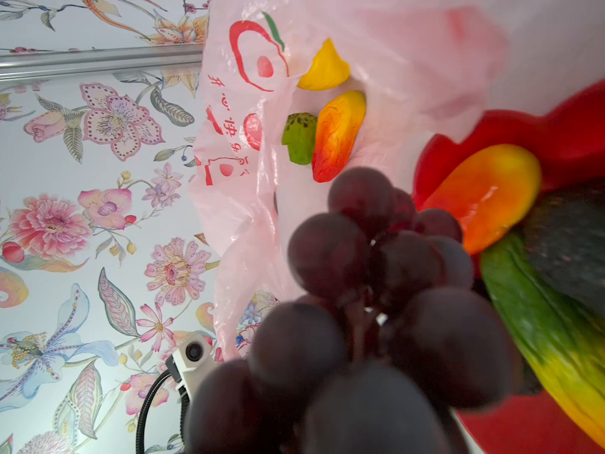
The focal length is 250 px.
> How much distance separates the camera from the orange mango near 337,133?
29.3 centimetres
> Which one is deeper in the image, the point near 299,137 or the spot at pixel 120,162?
the spot at pixel 120,162
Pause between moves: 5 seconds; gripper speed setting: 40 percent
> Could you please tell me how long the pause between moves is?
5 seconds
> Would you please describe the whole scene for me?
A bunch of dark grapes fills the foreground, in front of a pale surface printed with colourful flowers and leaves. Behind it is a pinkish plastic bag with small yellow, green and orange-red fruit-like items on it. To the right, a red container is partly in view with more fruit-like items, including an orange-yellow one and a long green and yellow one.
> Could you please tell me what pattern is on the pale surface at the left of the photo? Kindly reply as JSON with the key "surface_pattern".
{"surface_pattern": "floral"}
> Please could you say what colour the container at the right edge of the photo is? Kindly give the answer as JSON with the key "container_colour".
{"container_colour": "red"}
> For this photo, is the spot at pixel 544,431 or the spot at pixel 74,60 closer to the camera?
the spot at pixel 544,431
